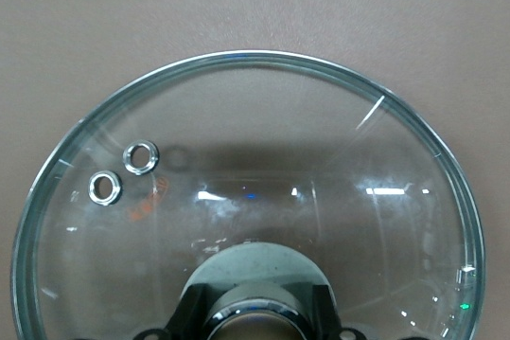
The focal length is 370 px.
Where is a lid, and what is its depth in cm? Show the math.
Pixel: (222, 152)
Opposite edges: (26, 205), (474, 205)
Size in the image = 474 - 26 = 448 px
Real size ~ 22.7 cm
Distance = focal length * real size / size in the image = 370 * 22.7 / 448 = 18.7 cm
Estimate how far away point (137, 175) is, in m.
0.19
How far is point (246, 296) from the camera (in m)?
0.14
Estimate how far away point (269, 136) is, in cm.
18.4
